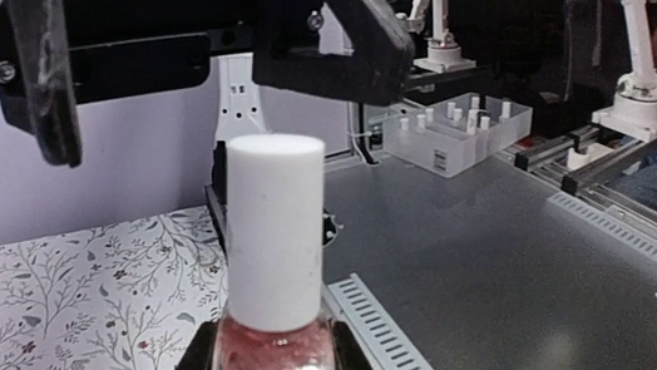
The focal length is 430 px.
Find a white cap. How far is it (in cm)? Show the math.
Location: (273, 169)
Edge pixels: (228, 233), (321, 233)
Apparent size = 321 − 228 = 93 px
Actual size ≈ 1.4 cm
Distance from the camera = focal length × actual size / apparent size = 430 × 1.4 / 93 = 6.5 cm
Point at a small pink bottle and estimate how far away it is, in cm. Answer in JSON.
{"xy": [273, 349], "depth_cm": 6.4}
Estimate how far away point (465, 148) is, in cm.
66.4
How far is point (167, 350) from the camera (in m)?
0.388
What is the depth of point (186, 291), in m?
0.481
